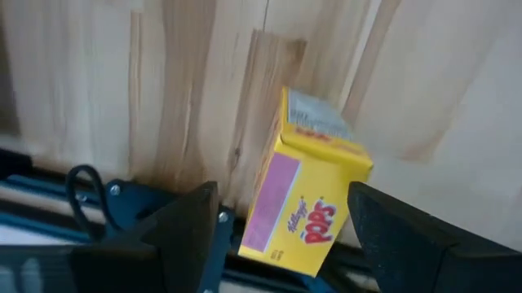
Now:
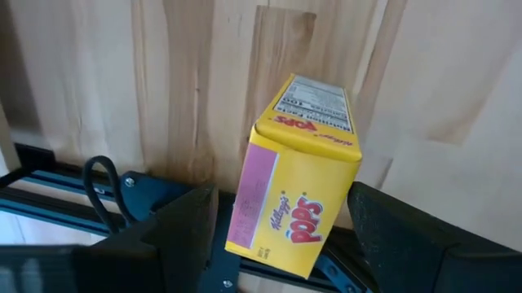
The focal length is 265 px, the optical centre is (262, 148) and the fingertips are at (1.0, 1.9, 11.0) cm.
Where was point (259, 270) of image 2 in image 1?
[241, 279]
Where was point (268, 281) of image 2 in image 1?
[248, 289]
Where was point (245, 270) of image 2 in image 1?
[228, 279]
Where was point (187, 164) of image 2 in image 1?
[174, 174]
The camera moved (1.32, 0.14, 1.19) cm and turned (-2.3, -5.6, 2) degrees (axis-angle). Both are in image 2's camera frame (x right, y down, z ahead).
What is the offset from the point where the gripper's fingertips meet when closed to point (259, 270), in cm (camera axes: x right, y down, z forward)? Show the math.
Match in image 1: (241, 279)
Lens distortion: small
With the camera's turn undone = (241, 279) rotated by (2.3, 5.6, -2) degrees = (271, 266)
Parallax in x = 271 - 259 = 12 px
Pixels from centre = 271 - 262 = 9 px
Depth = (focal length * move right - pixels from centre * move ahead) / parallax = (265 * 1.32 - 9 * 1.19) / 12 = (349.8 - 10.71) / 12 = 339.09 / 12 = 28.3 cm
Right of the camera = (x - centre x) * depth / focal length = (259 - 262) * 28.3 / 265 = -0.3 cm
Down from the camera = (y - centre y) * depth / focal length = (270 - 148) * 28.3 / 265 = 13.0 cm
Offset = (right, down, depth) - fingertips = (-0.3, 13.0, 28.3) - (1.0, 1.9, 11.0) = (-1.3, 11.1, 17.3) cm
Between the fingers? no
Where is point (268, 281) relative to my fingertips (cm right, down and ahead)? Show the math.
Match in image 1: (248, 289)
Lens distortion: small
With the camera's turn undone = (248, 289) rotated by (2.3, 5.6, -2) degrees = (279, 276)
Parallax in x = 279 - 268 = 11 px
Pixels from centre = 279 - 262 = 17 px
Depth = (focal length * move right - pixels from centre * move ahead) / parallax = (265 * 1.32 - 17 * 1.19) / 11 = (349.8 - 20.23) / 11 = 329.57 / 11 = 30.0 cm
Right of the camera = (x - centre x) * depth / focal length = (268 - 262) * 30.0 / 265 = 0.7 cm
Down from the camera = (y - centre y) * depth / focal length = (281 - 148) * 30.0 / 265 = 15.1 cm
Offset = (right, down, depth) - fingertips = (0.7, 15.1, 30.0) - (1.0, 1.9, 11.0) = (-0.3, 13.2, 19.0) cm
Between the fingers? no
